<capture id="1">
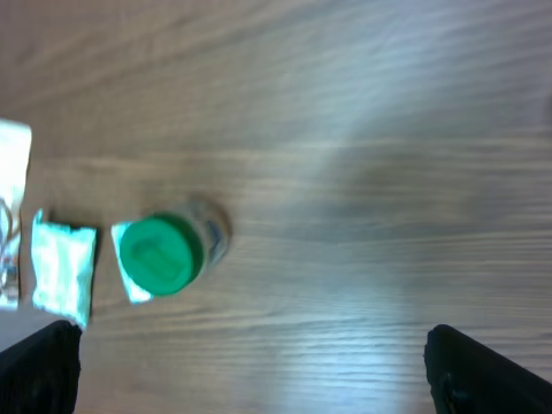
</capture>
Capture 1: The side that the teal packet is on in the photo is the left.
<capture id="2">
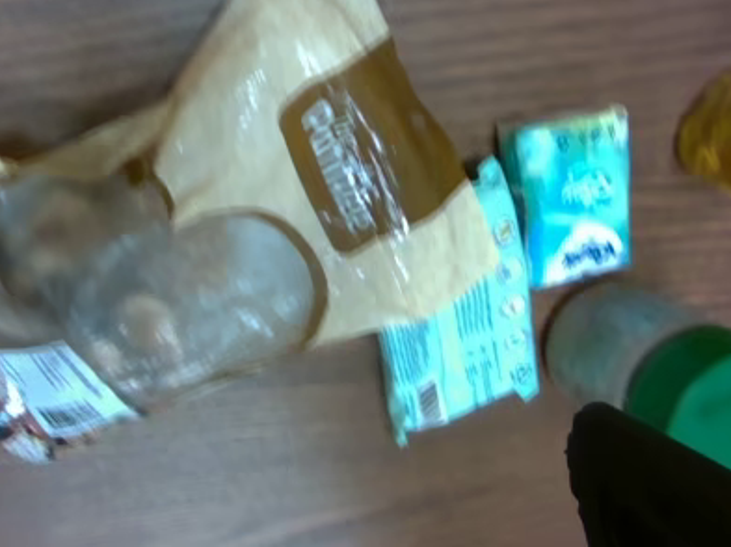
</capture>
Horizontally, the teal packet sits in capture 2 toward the right.
